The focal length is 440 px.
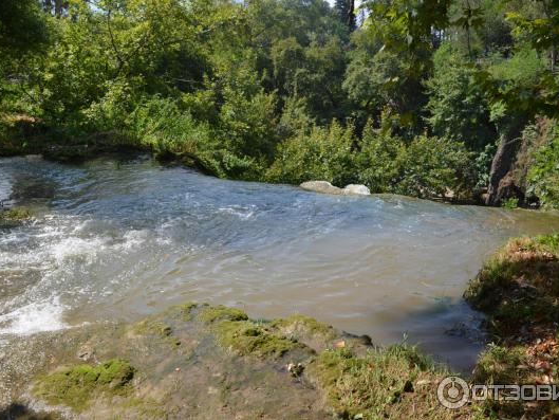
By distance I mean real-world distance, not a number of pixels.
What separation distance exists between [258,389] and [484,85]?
3.01 metres

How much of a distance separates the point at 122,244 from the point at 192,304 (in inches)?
107

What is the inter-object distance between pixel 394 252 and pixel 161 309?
356 cm

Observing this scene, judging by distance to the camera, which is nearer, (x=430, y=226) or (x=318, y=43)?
(x=430, y=226)

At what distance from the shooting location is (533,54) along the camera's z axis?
69.5 ft

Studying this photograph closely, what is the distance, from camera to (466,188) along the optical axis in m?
23.7

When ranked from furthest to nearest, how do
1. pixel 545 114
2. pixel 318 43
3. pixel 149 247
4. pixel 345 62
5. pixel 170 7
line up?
pixel 318 43 > pixel 345 62 > pixel 170 7 > pixel 149 247 > pixel 545 114

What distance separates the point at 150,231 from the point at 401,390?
5047mm

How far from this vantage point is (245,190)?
1047cm

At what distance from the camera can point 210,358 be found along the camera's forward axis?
309 centimetres

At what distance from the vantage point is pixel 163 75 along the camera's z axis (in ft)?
64.6

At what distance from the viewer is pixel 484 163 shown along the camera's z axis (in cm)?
2374

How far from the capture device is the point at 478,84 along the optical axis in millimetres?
3707

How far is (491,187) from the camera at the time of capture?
71.2 feet

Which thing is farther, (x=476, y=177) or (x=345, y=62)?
(x=345, y=62)

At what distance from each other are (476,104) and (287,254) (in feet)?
69.5

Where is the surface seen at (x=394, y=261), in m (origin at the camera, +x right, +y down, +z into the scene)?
(1.59, 0.71, 6.08)

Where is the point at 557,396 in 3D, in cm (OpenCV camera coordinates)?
(176, 118, 281)

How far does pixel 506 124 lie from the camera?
21.4m

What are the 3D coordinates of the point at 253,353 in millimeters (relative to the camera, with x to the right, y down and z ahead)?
(-185, 1006, 3087)

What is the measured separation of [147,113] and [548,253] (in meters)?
13.3

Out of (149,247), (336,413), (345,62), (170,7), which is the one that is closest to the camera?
(336,413)

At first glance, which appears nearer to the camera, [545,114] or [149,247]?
[545,114]
